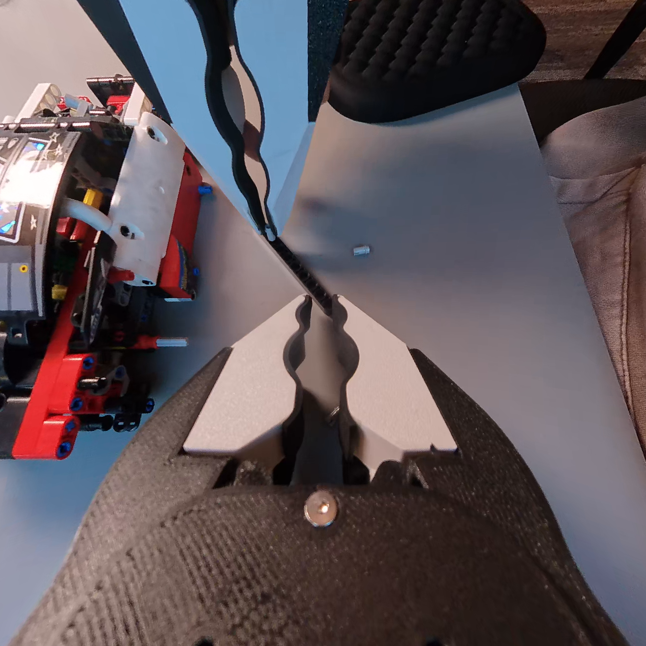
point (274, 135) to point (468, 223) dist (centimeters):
13.4
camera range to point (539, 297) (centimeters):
16.1
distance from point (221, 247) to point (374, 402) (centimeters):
15.0
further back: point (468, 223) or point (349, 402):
point (468, 223)
